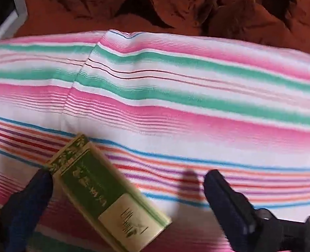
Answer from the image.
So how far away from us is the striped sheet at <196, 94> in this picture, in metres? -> 0.170 metres
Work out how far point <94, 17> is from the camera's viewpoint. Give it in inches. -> 19.0 inches
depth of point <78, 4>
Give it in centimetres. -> 47.6 centimetres
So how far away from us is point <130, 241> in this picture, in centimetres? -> 8.7 centimetres
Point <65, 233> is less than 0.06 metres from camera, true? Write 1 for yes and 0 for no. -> 0
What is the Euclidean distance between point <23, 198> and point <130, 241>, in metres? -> 0.054 metres
